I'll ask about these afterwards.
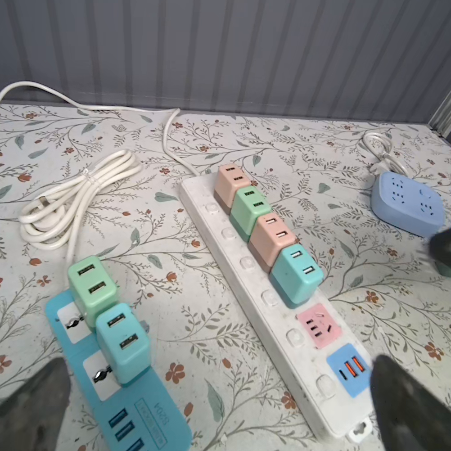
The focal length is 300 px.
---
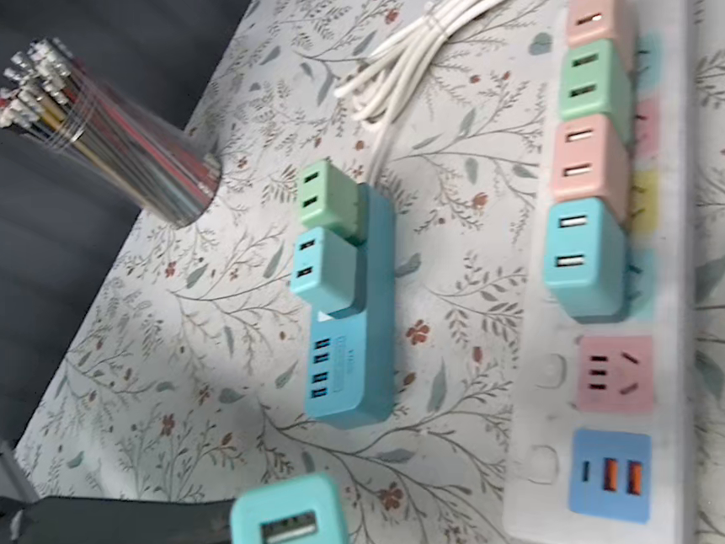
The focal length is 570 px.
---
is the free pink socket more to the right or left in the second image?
Right.
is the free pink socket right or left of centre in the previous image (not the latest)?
Right.
